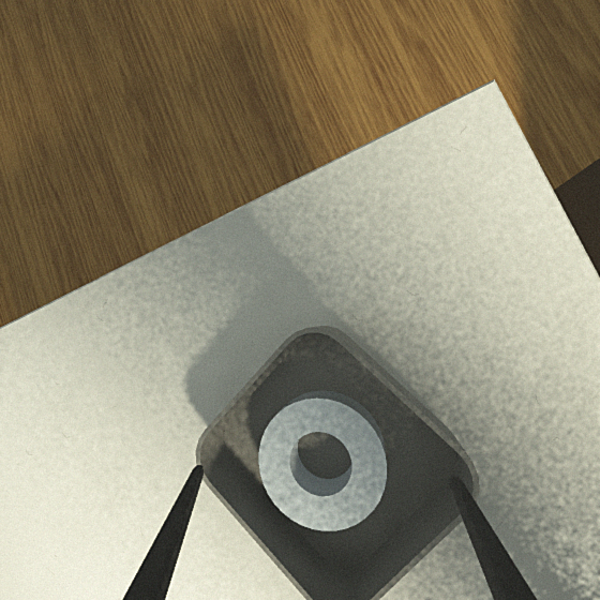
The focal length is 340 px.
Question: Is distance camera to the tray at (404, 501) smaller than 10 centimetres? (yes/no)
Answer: no

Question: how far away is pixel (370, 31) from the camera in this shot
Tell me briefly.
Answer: About 94.5 centimetres.

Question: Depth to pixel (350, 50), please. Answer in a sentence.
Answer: It's 95.4 centimetres away.

